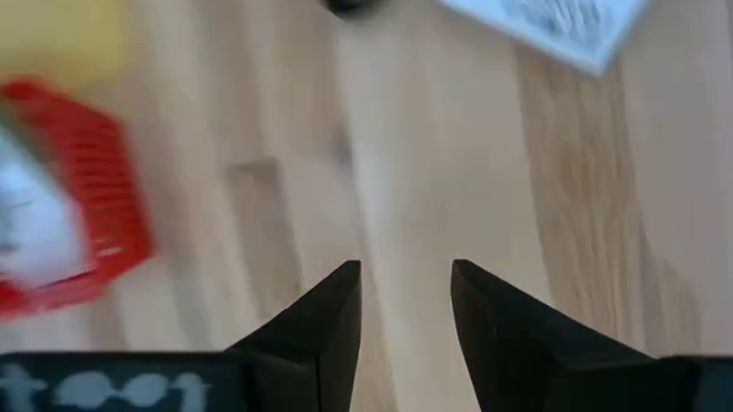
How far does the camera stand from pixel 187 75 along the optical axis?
0.234 m

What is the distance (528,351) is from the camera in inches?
2.52

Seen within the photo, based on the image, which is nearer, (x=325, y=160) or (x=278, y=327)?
(x=278, y=327)

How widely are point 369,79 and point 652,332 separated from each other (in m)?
0.191

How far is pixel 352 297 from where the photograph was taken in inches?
3.31

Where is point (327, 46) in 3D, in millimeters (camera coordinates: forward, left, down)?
(214, 21, -86)

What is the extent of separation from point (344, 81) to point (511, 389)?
0.585 ft

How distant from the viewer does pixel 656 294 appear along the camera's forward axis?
18.9 cm

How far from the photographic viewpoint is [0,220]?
0.714 feet

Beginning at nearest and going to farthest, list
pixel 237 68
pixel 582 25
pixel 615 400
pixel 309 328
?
pixel 615 400
pixel 309 328
pixel 582 25
pixel 237 68

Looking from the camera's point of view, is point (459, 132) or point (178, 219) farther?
point (178, 219)

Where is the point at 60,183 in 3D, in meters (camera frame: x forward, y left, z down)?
(0.192, 0.146, -0.011)

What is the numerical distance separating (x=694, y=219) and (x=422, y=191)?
12.9cm

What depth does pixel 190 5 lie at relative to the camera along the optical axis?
22.9 cm

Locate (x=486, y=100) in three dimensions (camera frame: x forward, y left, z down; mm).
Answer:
(199, -60, -53)

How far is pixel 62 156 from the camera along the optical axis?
19.3cm

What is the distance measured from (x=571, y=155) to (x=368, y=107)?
0.344ft

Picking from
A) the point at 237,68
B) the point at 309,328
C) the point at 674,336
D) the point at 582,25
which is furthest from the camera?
the point at 237,68

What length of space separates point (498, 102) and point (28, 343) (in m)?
0.347

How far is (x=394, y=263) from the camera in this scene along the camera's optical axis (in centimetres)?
21.7

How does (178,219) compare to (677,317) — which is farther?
(178,219)

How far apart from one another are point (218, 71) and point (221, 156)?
0.048 metres

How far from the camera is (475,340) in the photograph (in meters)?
0.087
